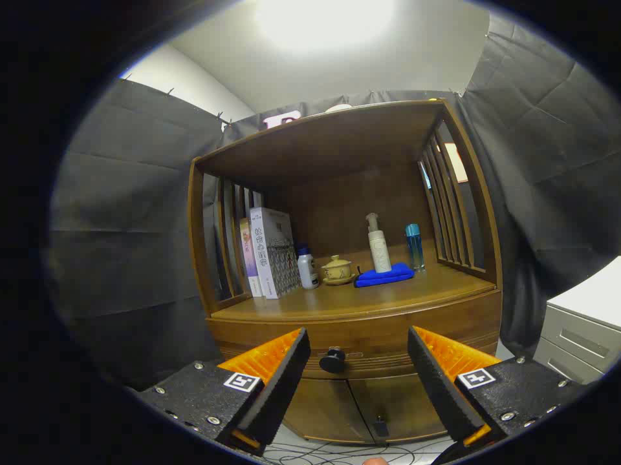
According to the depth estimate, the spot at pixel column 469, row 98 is 780 mm from the camera.
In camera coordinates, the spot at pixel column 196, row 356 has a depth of 711 mm.
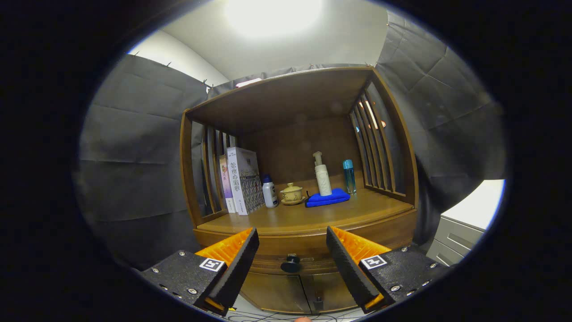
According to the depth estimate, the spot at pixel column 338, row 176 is 577 mm from the camera.
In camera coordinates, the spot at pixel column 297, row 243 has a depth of 243 mm.
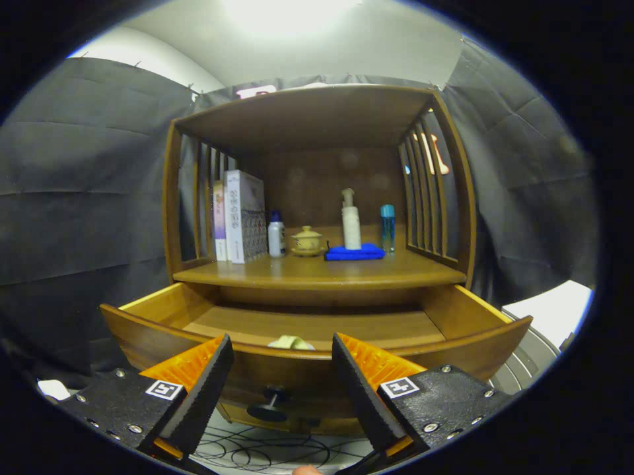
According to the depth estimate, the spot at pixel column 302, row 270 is 398 mm from the camera.
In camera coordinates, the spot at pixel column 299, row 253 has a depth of 543 mm.
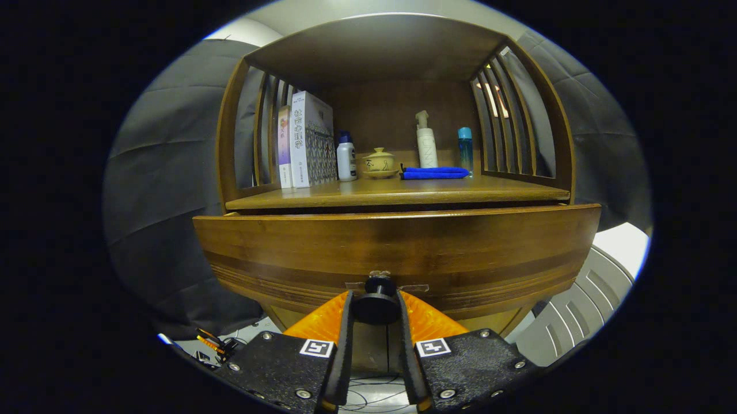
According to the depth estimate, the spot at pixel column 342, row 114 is 492 mm from the camera.
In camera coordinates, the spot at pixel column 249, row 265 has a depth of 189 mm.
